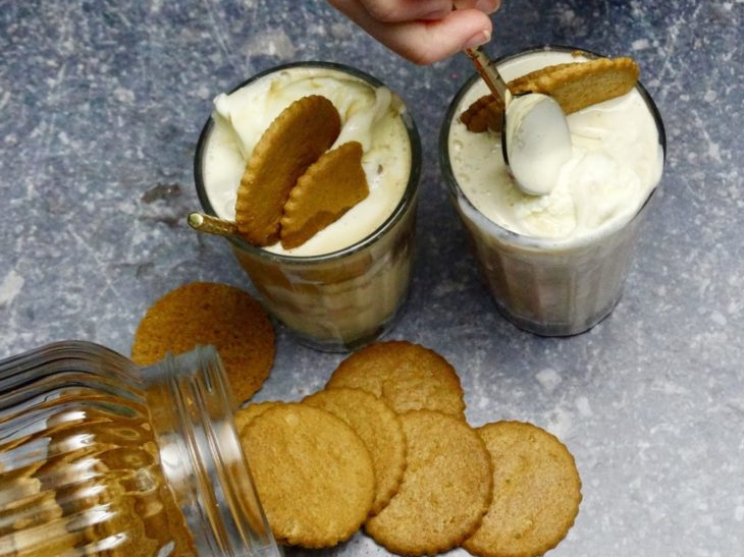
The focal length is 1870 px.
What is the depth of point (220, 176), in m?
0.691
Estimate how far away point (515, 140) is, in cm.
65.4
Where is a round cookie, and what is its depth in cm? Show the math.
Location: (309, 474)
Edge pixels: (273, 406), (343, 540)
Apparent size = sqrt((343 - 273)^2 + (540 - 406)^2) = 151 px
Actual size ≈ 5.7 cm
Distance from the camera = focal length * actual size / apparent size = 1870 * 5.7 / 151 = 70.6 cm
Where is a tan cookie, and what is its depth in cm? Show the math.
Location: (561, 89)
Edge pixels: (461, 116), (636, 68)
Apparent size = sqrt((636 - 461)^2 + (116 - 68)^2) = 181 px
Actual size ≈ 6.5 cm
Distance from the camera = focal length * actual size / apparent size = 1870 * 6.5 / 181 = 67.2 cm
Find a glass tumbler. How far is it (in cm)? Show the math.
Location: (336, 277)
Edge pixels: (311, 62), (347, 349)
Apparent size = sqrt((347 - 311)^2 + (349 - 62)^2) = 289 px
Actual size ≈ 11.1 cm
Distance from the camera = focal length * actual size / apparent size = 1870 * 11.1 / 289 = 71.8 cm
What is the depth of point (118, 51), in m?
0.801
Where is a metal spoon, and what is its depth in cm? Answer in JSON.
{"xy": [523, 112], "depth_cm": 65.5}
